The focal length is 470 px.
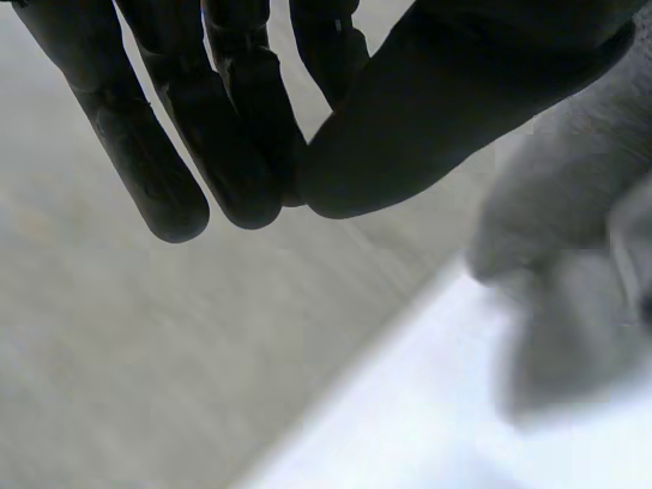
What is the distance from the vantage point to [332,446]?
555 millimetres

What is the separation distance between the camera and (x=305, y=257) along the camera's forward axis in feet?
2.14

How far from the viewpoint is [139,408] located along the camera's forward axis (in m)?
0.59

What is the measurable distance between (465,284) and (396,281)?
0.311ft

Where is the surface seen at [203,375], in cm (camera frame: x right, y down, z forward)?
(-16.1, 17.2, 61.3)

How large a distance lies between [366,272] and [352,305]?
4.9 centimetres

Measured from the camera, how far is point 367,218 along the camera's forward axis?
0.68m

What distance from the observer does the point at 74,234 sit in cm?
58.4

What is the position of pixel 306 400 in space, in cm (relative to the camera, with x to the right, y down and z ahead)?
(-2.7, 21.2, 64.2)

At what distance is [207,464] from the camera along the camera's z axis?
1.997 feet

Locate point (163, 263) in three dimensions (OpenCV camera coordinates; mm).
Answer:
(-213, 24, 608)

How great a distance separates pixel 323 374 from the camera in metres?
0.65

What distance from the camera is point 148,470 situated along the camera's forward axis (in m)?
0.59

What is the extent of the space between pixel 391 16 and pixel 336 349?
49.7 centimetres

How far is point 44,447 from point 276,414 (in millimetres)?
288

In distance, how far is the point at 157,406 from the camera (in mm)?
598

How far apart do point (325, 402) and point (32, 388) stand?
1.220 feet

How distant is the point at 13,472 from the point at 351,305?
0.47 m
